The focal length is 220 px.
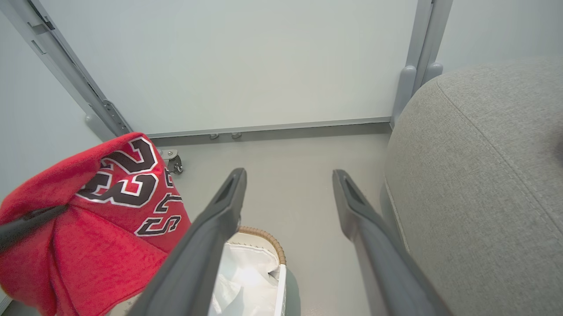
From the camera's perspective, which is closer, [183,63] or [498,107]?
[498,107]

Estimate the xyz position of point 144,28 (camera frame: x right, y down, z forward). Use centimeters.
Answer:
(-35.9, -34.0, 55.7)

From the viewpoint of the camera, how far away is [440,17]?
0.480 meters

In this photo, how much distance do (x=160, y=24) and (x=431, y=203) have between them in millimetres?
699

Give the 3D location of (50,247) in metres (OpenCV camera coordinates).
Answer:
(-0.206, 0.081, 0.183)

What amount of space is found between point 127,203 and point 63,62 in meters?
0.688

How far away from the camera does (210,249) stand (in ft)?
0.228

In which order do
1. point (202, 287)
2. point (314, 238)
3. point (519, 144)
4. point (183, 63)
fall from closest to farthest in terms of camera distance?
point (202, 287) < point (519, 144) < point (314, 238) < point (183, 63)

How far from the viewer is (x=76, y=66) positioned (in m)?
0.631

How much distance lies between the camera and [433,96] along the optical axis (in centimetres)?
31.5

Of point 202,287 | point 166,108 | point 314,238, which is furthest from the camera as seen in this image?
point 166,108

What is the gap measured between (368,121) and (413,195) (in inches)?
16.17

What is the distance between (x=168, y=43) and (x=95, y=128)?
34.4 centimetres

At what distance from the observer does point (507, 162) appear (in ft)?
0.648

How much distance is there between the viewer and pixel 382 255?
6.5cm

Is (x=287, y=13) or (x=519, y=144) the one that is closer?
(x=519, y=144)

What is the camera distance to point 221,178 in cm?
70.0

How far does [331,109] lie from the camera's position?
26.28 inches

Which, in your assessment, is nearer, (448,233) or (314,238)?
(448,233)

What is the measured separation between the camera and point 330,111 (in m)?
0.672

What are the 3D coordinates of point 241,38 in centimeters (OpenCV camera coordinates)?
(-10.1, -30.7, 55.3)

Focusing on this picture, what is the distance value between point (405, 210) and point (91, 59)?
35.54 inches

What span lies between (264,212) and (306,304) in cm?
23.5
